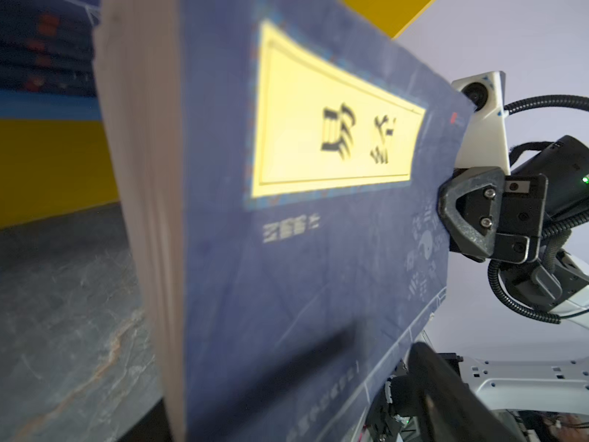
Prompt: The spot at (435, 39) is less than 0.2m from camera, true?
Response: No

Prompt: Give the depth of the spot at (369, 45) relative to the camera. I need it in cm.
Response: Approximately 6.5cm

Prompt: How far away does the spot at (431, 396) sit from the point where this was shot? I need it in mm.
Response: Approximately 69mm

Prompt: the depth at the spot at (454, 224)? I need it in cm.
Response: Approximately 15.7cm

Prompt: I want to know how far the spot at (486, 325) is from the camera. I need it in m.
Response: Approximately 0.635m

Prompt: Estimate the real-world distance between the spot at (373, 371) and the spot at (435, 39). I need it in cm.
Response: Approximately 74.3cm

